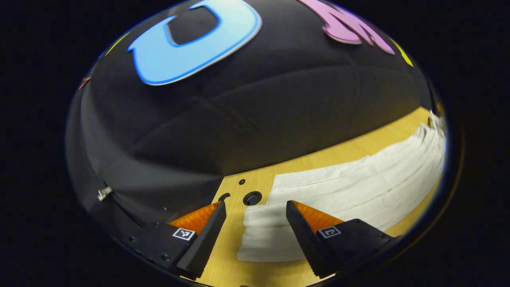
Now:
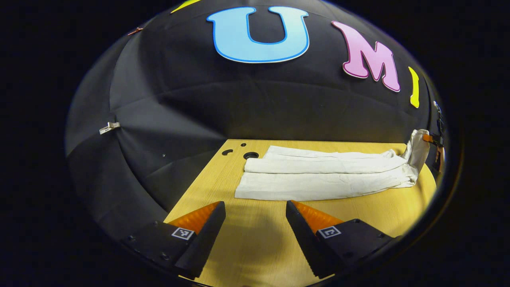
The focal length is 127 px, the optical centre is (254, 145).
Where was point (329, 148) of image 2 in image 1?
[355, 154]
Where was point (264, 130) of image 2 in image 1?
[260, 157]
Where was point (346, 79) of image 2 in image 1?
[340, 48]
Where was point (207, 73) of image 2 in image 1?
[153, 114]
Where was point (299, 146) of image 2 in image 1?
[315, 163]
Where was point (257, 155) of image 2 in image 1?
[260, 196]
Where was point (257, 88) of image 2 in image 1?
[218, 109]
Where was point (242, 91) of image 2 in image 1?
[201, 121]
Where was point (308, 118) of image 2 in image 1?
[313, 124]
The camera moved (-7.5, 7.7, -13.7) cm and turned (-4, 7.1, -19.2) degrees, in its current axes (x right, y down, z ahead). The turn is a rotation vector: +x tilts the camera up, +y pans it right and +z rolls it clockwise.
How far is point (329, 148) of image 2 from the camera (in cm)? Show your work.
Same point in image 1: (355, 154)
Lens distortion: too large to triangulate
Depth by eye: about 45.1 cm
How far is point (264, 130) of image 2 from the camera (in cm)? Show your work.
Same point in image 1: (260, 157)
Lens distortion: small
Without the rotation = (260, 157) rotated by (4, -7.1, 19.2) degrees = (242, 147)
Shift in x = 242 - 264 = -22 px
Pixels from centre = 242 - 254 = -12 px
Depth = (focal length * move right - pixels from centre * move ahead) / shift = (127 * (-7.5) - (-12) * (-13.7)) / (-22) = (-952.5 - 164.4) / (-22) = -1116.9 / (-22) = 50.8 cm
